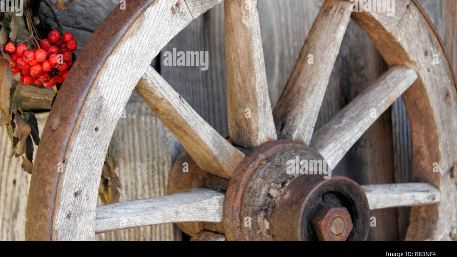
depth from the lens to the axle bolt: 560 millimetres.
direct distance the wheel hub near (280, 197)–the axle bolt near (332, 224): 47 millimetres.
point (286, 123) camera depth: 650 millimetres.
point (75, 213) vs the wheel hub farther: The wheel hub.
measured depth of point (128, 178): 709 millimetres.
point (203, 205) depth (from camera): 583 millimetres.
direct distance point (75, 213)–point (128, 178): 204 millimetres.
